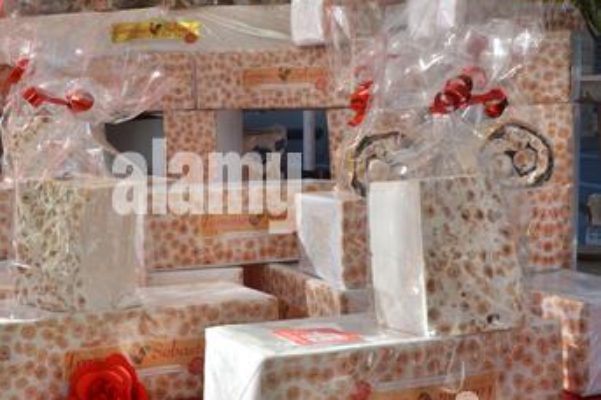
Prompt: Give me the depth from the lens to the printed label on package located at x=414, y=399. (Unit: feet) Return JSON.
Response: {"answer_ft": 4.0}

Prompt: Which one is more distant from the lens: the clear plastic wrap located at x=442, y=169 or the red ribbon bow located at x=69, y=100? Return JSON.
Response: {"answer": "red ribbon bow"}

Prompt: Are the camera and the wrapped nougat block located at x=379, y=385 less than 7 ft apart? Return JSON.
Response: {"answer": true}

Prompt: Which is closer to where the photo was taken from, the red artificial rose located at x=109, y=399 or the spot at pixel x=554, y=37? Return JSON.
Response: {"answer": "red artificial rose located at x=109, y=399"}

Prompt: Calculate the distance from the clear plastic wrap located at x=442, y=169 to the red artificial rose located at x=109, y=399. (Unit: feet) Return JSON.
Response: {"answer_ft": 1.1}

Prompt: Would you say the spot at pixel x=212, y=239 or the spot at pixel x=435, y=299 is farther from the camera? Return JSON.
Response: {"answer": "spot at pixel x=212, y=239"}

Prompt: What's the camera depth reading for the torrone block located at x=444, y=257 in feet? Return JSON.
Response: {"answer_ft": 4.0}

